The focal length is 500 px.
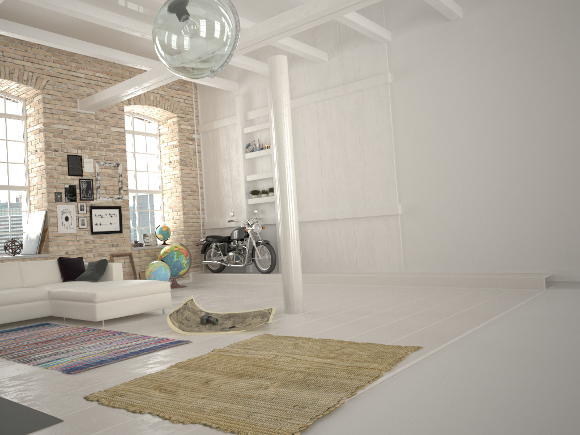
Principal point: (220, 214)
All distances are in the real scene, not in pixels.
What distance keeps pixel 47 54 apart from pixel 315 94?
4955 mm

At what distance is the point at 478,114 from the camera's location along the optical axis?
301 inches

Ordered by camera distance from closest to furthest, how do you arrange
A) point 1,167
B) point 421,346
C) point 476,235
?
1. point 421,346
2. point 476,235
3. point 1,167

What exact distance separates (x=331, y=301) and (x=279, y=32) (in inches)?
141

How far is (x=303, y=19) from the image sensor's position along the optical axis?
6039mm

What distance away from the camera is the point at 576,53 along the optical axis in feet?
22.3

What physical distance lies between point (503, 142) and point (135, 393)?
670 centimetres

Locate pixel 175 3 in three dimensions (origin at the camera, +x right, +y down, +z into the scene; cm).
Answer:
(-25, -118, 282)

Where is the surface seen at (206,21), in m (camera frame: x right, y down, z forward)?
(-0.08, -1.07, 2.79)

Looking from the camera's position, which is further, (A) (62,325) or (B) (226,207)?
(B) (226,207)

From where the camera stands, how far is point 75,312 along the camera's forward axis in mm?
6103

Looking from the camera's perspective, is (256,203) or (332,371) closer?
(332,371)

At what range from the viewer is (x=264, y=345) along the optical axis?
171 inches

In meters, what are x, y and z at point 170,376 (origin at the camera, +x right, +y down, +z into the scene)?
(-0.35, 1.13, 3.53)

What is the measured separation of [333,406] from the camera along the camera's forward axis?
2752 millimetres

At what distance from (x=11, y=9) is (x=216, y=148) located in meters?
4.99

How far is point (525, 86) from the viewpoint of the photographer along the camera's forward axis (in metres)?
7.23

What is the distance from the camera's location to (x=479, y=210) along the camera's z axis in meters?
7.67

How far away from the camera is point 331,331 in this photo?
15.8ft

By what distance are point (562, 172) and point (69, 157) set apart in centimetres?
781

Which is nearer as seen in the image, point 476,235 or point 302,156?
point 476,235

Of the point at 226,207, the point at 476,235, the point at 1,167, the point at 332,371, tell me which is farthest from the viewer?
the point at 226,207

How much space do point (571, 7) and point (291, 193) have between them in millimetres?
4738
